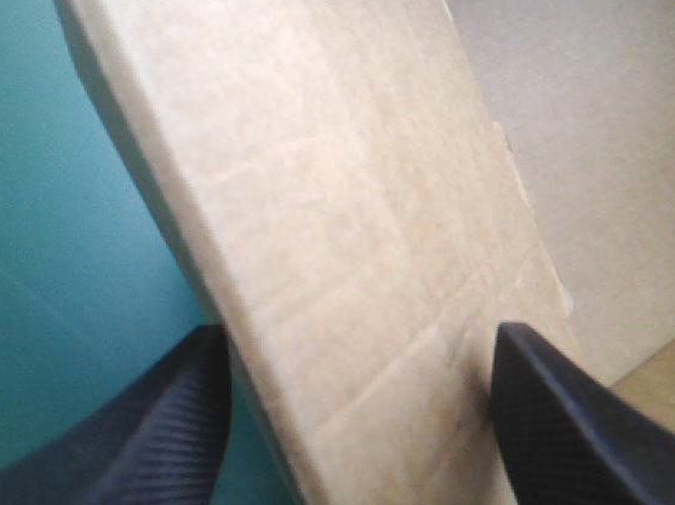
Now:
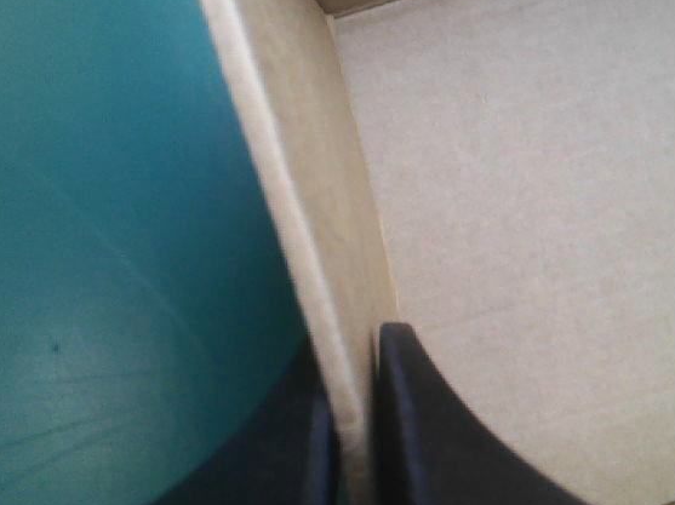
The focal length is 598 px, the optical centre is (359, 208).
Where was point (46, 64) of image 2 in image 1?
[14, 199]
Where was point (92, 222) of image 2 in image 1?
[43, 289]
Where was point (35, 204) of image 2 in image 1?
[6, 282]
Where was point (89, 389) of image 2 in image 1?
[42, 400]
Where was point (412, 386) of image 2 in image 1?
on the gripper
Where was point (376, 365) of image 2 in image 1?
on the gripper
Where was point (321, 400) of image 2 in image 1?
on the gripper
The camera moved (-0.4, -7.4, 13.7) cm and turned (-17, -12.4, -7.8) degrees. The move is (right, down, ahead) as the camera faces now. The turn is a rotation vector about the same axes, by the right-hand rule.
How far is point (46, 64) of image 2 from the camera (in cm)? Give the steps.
In image 1: (14, 199)
Lens distortion: small
Corrected for the turn = (14, 199) rotated by (17, 12.4, 7.8) degrees = (171, -13)
Shift in x = 171 - 46 = 125 px
Pixels from centre = 171 - 359 = -188 px
Depth = (focal length * move right - pixels from centre * move ahead) / shift = (598 * (-0.4) - (-188) * 13.7) / 125 = (-239.2 - (-2575.6)) / 125 = 2336.4 / 125 = 18.7 cm
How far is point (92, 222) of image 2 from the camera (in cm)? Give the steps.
In image 1: (43, 289)
Lens distortion: small
Corrected for the turn = (43, 289) rotated by (17, 12.4, 7.8) degrees = (195, 78)
Shift in y = 78 - 222 = -144 px
Pixels from centre = 78 - 208 = -130 px
Depth = (focal length * move down - pixels from centre * move ahead) / shift = (598 * (-7.4) - (-130) * 13.7) / (-144) = (-4425.2 - (-1781)) / (-144) = -2644.2 / (-144) = 18.4 cm
